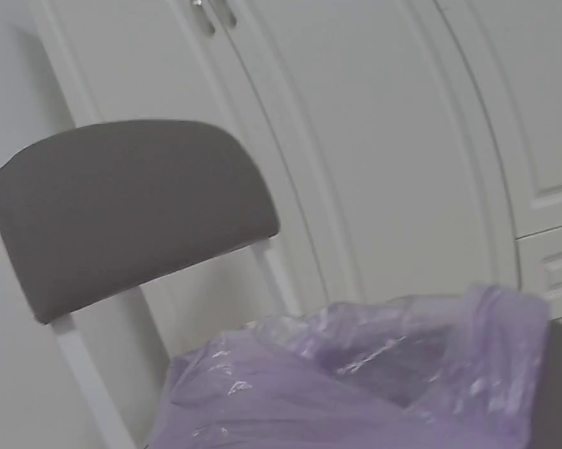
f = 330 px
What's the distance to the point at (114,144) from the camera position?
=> 36.8 centimetres.
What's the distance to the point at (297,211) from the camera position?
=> 67.7 centimetres.
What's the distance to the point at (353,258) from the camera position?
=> 67.5 centimetres.
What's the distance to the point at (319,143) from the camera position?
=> 66.3 centimetres.
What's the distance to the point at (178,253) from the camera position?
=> 37.8 centimetres.
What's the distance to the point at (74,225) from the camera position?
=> 28.9 centimetres.
